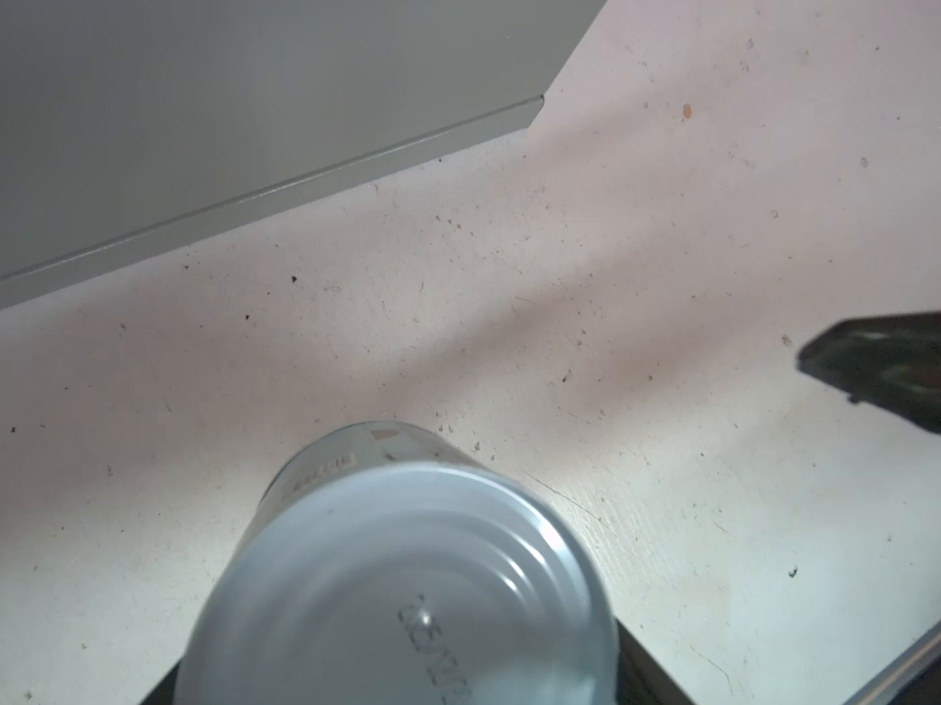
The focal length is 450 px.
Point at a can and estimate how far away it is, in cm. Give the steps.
Location: (401, 659)
Edges: (203, 609), (610, 609)
Apparent span = 610 - 203 = 407 px
True span ~ 6.9 cm
Distance = focal length * true span / apparent span = 450 * 6.9 / 407 = 7.6 cm
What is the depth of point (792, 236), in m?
0.266
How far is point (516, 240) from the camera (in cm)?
23.3
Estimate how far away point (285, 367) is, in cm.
20.8
